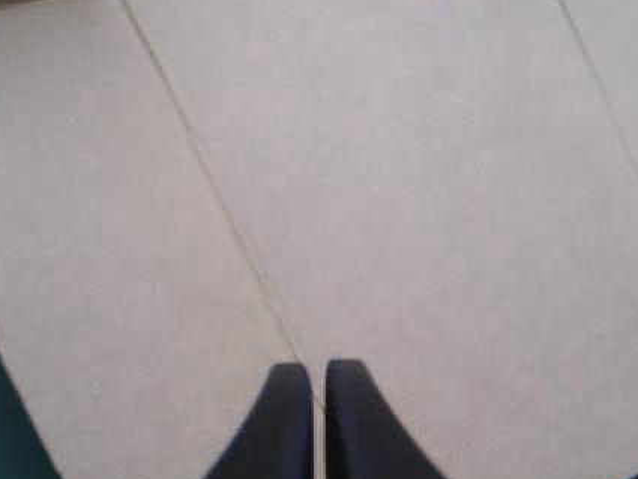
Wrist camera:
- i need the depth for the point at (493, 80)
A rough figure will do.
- That's 31 centimetres.
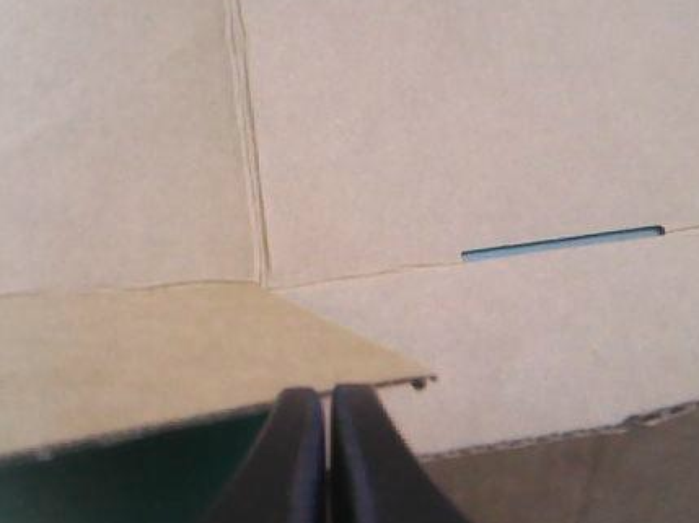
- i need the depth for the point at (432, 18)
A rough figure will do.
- That's 24 centimetres.
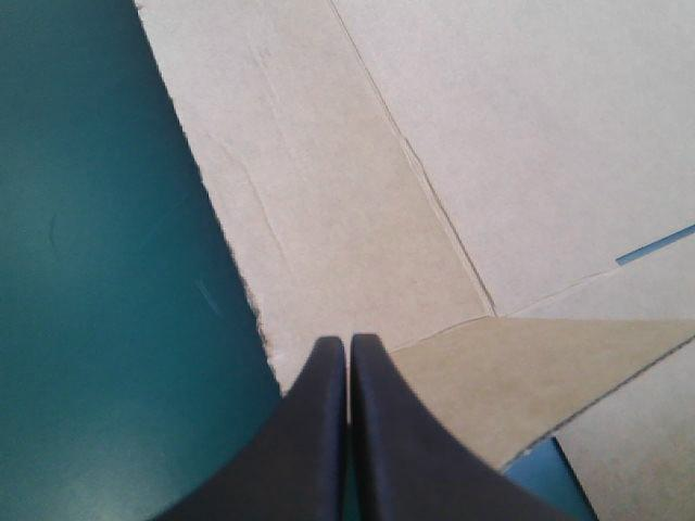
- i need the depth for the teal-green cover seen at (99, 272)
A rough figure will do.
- That's 21 centimetres.
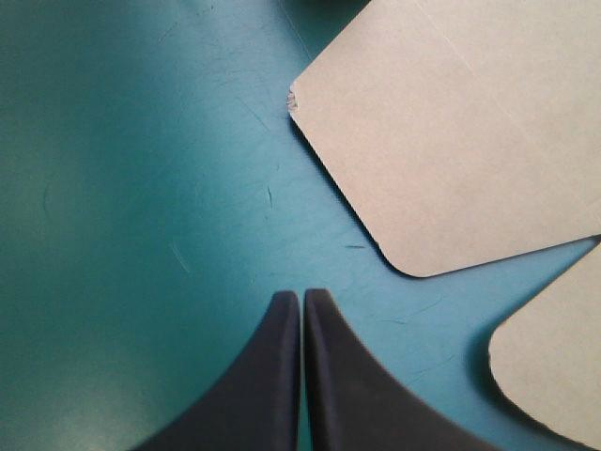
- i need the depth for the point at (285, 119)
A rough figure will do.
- That's 23 centimetres.
